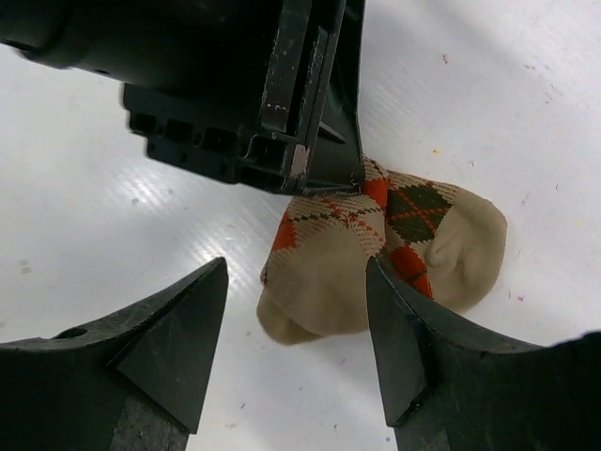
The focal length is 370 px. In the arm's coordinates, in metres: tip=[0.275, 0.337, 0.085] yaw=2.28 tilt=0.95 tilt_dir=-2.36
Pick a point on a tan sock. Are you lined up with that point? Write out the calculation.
Tan sock: at (437, 232)
Going straight down, the gripper lands at: (301, 266)
Error right in the image: about 0.068 m
Error up in the image: about 0.017 m
Image right, in the arm's axes = (cos(yaw), sin(yaw)) = (cos(2.28), sin(2.28)) = (-0.651, 0.759)
Image up, in the arm's axes = (-sin(yaw), cos(yaw)) = (-0.759, -0.651)
Move = error right * image right + error up * image up = 0.068 * (-0.651, 0.759) + 0.017 * (-0.759, -0.651) = (-0.057, 0.041) m
Target = tip + move = (0.275, 0.337) + (-0.057, 0.041) = (0.218, 0.378) m
Distance to move = sqrt((-0.057)^2 + 0.041^2) = 0.070 m
Lined up (within 0.02 m)? 0.070 >= 0.02, so no
